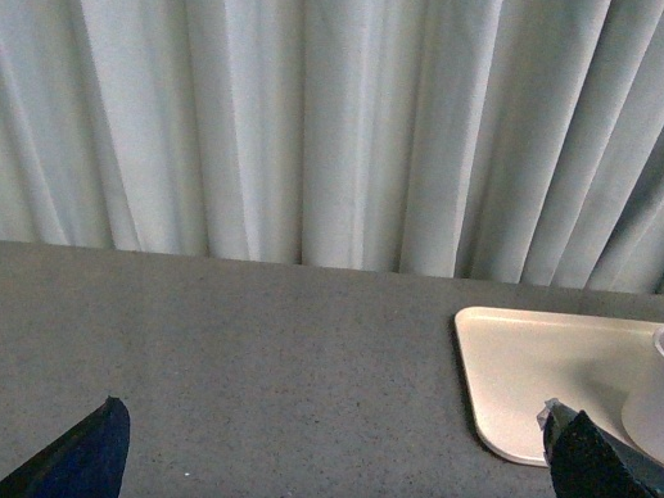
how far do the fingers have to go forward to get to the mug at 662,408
about 0.229 m
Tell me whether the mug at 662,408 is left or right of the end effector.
right
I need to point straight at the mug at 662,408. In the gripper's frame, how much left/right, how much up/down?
0.287 m right and 0.197 m down
